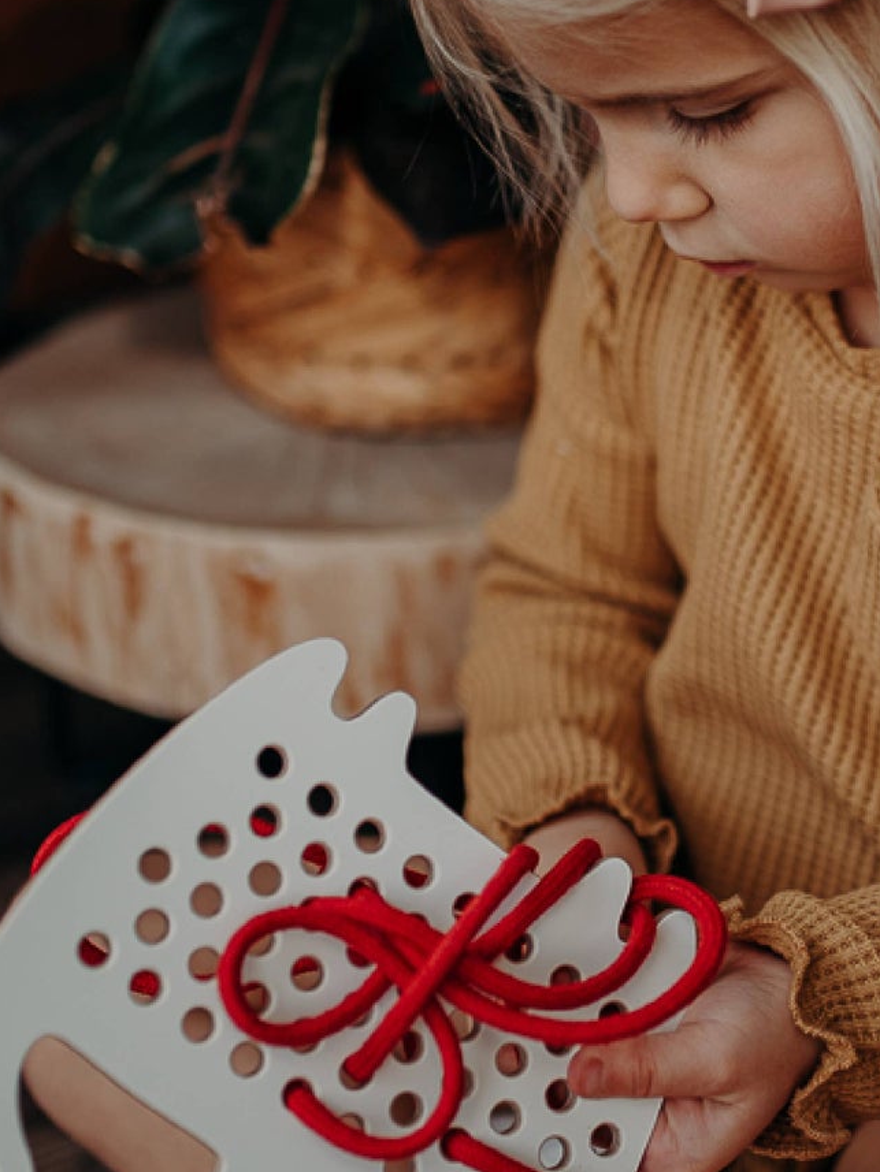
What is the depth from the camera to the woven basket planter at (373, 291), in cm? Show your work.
Opposite edges: (198, 281), (547, 281)
True span across the line of sight ≈ 20.6 cm
Apparent span = 547 − 198 = 349 px
Focal length ≈ 2010 px
Distance = focal length × true span / apparent span = 2010 × 20.6 / 349 = 118.6 cm
